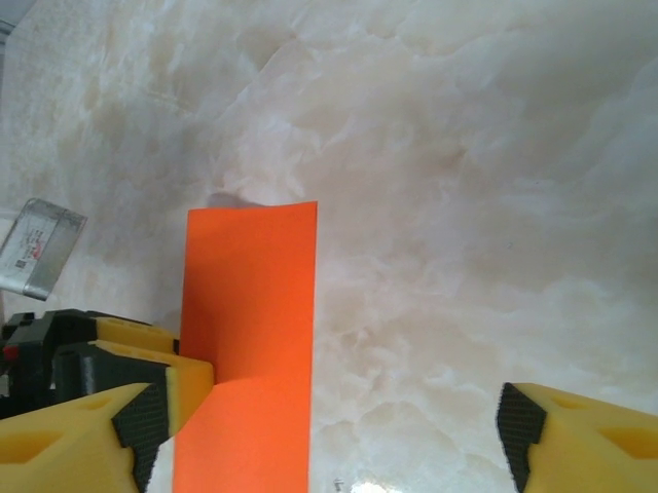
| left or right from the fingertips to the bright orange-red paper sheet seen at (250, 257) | left |
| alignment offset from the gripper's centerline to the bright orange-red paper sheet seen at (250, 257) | 4.5 cm to the left, 3.1 cm down |
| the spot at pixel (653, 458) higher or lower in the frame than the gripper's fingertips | lower |
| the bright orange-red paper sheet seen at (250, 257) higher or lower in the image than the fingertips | higher |
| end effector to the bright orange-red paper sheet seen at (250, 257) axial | 13.8 cm |
